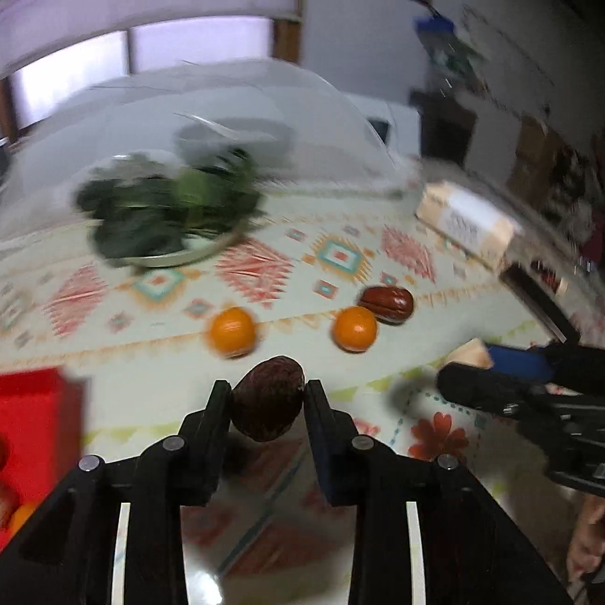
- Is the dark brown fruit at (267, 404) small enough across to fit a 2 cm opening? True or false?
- False.
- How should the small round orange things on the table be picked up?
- Close the jaws gently around the middle, since they are round and could roll away or get squashed.
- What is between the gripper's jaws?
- A dark reddish-brown, fruit-like object
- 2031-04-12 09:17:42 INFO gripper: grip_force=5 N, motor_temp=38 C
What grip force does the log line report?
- 5 N
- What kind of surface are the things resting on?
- They are on a table covered with a pale cloth printed with colourful geometric patterns.
